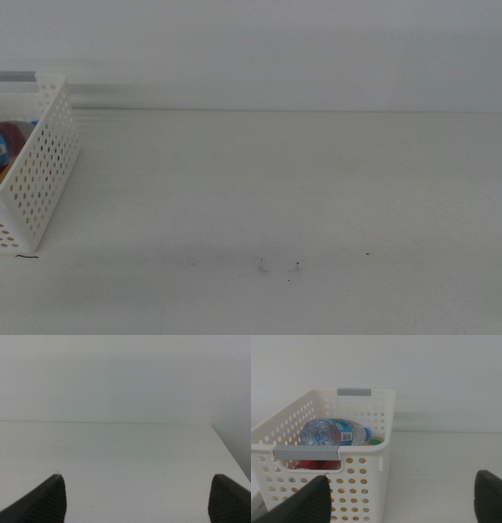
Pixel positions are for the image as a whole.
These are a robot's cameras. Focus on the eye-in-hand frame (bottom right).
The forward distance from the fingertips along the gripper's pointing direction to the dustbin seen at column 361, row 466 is 134 mm.
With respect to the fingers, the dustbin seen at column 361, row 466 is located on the left.
